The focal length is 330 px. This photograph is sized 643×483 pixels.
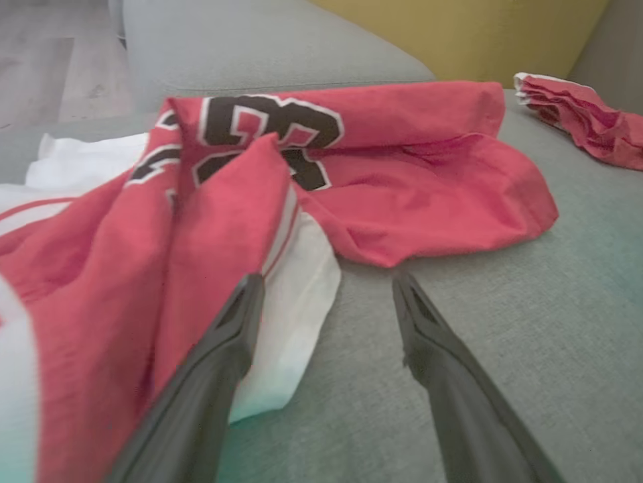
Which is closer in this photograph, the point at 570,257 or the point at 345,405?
the point at 345,405

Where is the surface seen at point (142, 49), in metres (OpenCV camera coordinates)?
(-0.321, -0.345, 0.594)

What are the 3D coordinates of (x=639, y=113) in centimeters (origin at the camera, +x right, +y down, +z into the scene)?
(66.8, -27.1, 65.8)

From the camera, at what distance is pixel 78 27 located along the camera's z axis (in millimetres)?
1845

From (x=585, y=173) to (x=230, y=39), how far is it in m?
0.57

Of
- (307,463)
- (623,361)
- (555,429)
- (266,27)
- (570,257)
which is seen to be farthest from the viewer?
(266,27)

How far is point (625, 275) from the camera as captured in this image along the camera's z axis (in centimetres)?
21.2

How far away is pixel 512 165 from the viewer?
208 mm

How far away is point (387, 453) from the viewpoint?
12.4cm

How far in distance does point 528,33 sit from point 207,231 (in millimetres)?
765

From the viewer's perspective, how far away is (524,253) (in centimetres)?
21.0

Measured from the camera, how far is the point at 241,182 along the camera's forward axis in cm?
14.1

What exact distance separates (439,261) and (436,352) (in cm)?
12.6

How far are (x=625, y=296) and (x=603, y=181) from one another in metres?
0.15

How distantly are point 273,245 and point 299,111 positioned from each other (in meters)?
0.09

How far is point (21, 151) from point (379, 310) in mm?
286

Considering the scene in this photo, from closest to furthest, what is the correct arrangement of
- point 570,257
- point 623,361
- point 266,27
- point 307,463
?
point 307,463
point 623,361
point 570,257
point 266,27

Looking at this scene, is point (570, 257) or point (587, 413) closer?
point (587, 413)

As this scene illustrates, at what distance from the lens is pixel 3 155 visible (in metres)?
0.24

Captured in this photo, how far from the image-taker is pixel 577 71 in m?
0.74

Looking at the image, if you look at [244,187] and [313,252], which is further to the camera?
[313,252]

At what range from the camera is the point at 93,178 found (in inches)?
8.44

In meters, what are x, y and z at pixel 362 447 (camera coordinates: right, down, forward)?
(0.016, 0.081, 0.125)
